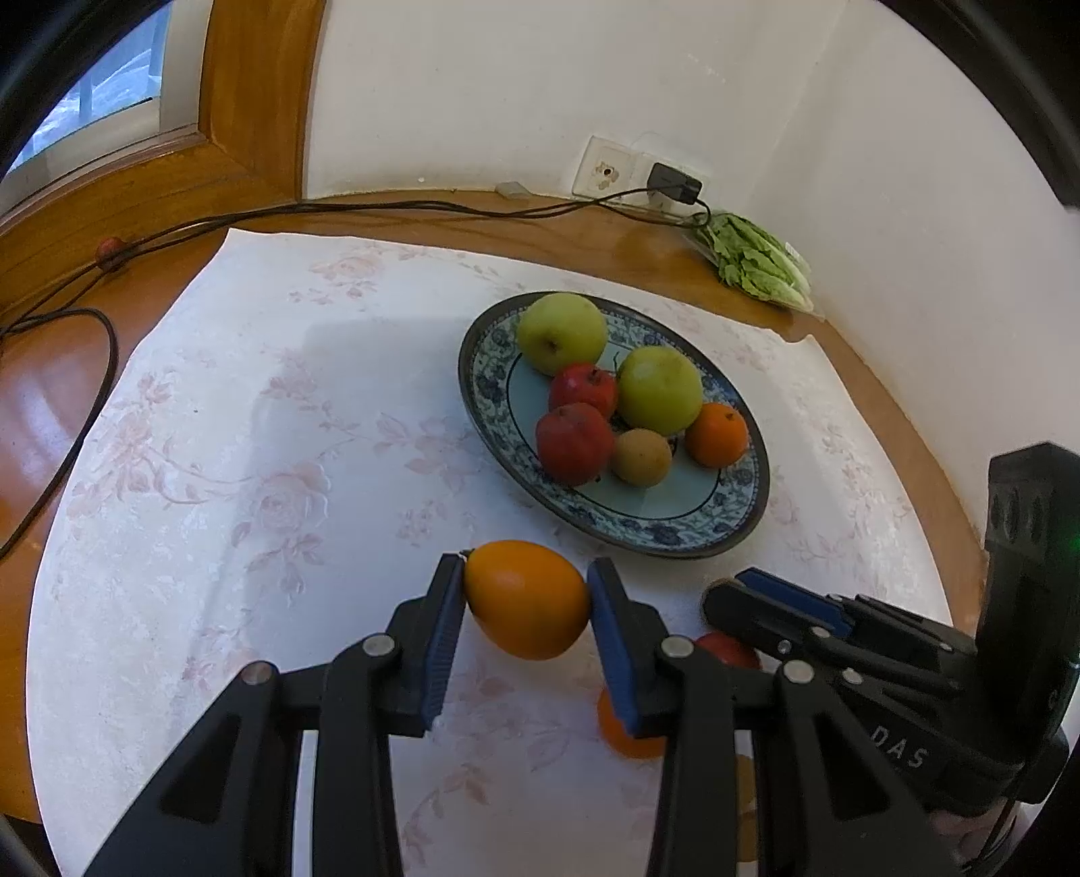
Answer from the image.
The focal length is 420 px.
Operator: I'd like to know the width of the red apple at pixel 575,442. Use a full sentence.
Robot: Measured across, the red apple at pixel 575,442 comes to 3.1 centimetres.
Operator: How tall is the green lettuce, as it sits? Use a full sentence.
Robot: As it sits, the green lettuce is 6.6 centimetres tall.
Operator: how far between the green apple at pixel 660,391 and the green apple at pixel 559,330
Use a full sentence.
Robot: The direct distance between the green apple at pixel 660,391 and the green apple at pixel 559,330 works out to 5.4 centimetres.
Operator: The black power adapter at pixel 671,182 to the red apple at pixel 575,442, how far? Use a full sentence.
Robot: A straight line from the black power adapter at pixel 671,182 to the red apple at pixel 575,442 would be 50.6 centimetres long.
